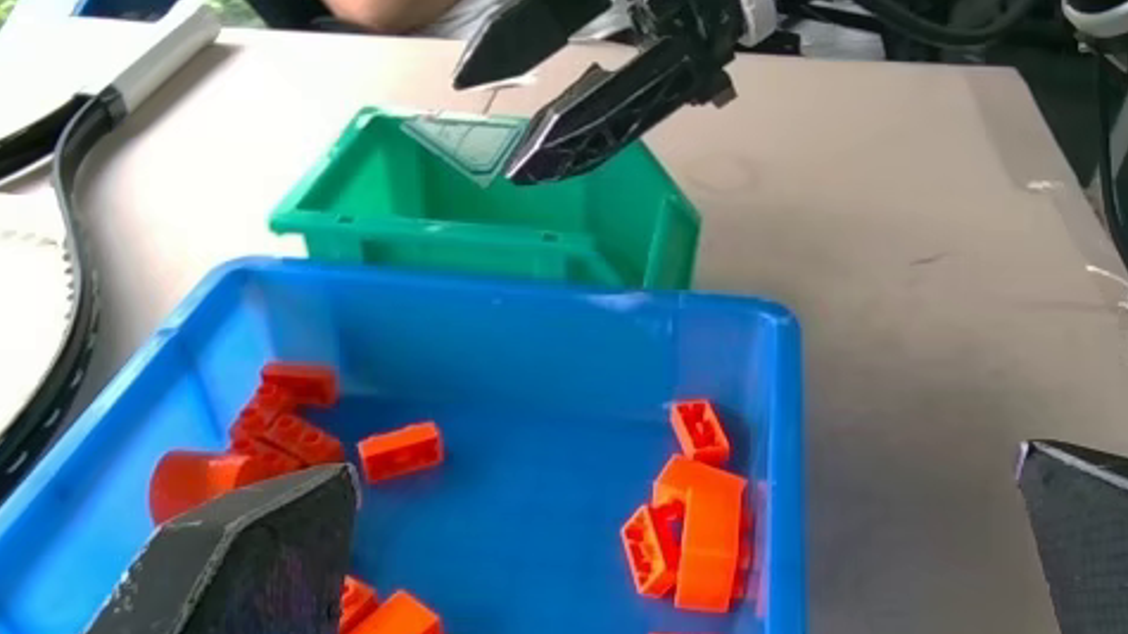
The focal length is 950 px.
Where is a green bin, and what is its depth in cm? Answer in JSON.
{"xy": [397, 174], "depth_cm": 45.3}
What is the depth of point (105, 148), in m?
0.592
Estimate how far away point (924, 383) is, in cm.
40.9
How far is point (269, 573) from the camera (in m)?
0.077
